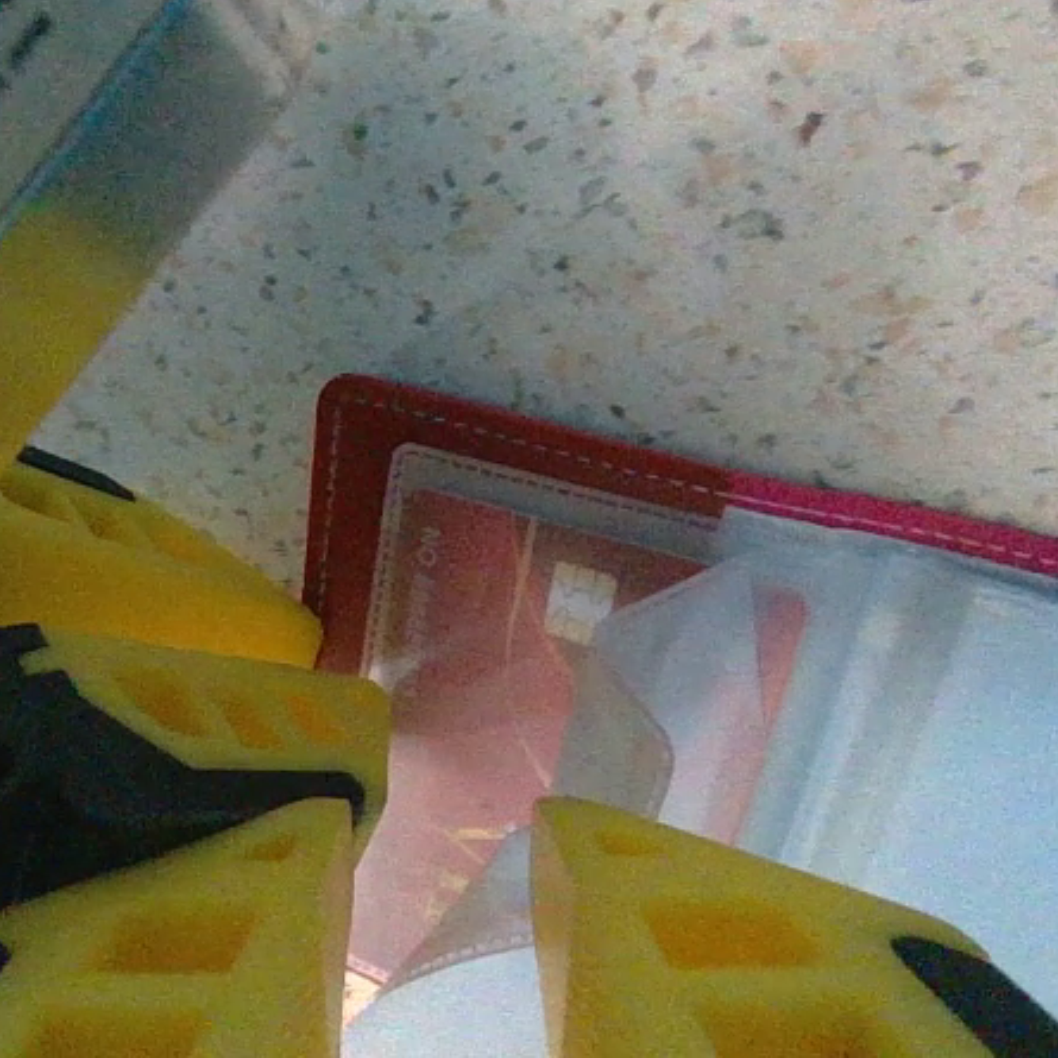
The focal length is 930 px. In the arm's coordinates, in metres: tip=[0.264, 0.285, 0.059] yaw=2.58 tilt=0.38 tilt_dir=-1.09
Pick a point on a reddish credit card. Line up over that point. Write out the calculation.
Reddish credit card: pixel (529, 633)
Where the gripper would land: (533, 663)
Error right in the picture ≈ 0.000 m
Error up in the picture ≈ 0.004 m
Picture right, in the arm's axes = (cos(yaw), sin(yaw)) = (cos(2.58), sin(2.58)) = (-0.846, 0.533)
Picture up, in the arm's axes = (-sin(yaw), cos(yaw)) = (-0.533, -0.846)
Move = error right * picture right + error up * picture up = 0.000 * (-0.846, 0.533) + 0.004 * (-0.533, -0.846) = (-0.002, -0.003) m
New position = tip + move = (0.264, 0.285) + (-0.002, -0.003) = (0.262, 0.282) m
Distance to move = sqrt((-0.002)^2 + (-0.003)^2) = 0.004 m
Lined up before moving (within 0.02 m)? 0.004 < 0.02, so yes
